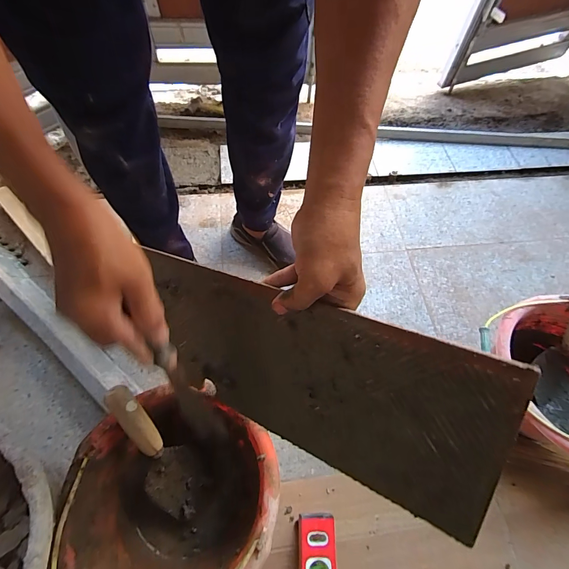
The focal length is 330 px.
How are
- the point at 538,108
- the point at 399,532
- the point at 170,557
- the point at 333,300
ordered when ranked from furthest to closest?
the point at 538,108 → the point at 399,532 → the point at 170,557 → the point at 333,300

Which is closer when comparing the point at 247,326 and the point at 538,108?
the point at 247,326

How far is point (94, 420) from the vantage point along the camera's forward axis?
641 millimetres

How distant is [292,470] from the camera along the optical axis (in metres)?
0.627

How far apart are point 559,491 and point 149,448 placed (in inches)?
30.41

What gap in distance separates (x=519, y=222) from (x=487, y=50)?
35.48 inches

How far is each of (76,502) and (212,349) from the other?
0.280 m

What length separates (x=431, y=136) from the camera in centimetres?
116.0

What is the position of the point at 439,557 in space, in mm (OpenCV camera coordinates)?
(278, 492, 588)

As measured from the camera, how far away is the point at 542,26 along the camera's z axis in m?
1.268

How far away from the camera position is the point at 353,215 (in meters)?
0.275

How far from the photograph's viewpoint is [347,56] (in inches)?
10.38

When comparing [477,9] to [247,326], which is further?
[477,9]

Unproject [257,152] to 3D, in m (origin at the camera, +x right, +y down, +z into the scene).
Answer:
(-0.049, -0.245, 0.608)

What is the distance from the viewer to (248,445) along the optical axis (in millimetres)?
574

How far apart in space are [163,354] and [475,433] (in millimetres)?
280

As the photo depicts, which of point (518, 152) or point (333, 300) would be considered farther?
point (518, 152)

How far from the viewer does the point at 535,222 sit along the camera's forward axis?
37.39 inches

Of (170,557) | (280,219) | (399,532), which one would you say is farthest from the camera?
(280,219)

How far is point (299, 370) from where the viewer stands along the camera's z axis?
33.8 cm

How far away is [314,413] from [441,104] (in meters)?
1.349

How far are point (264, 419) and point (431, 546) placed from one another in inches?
18.85

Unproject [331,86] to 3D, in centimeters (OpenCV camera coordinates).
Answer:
(4.0, -16.7, 27.5)
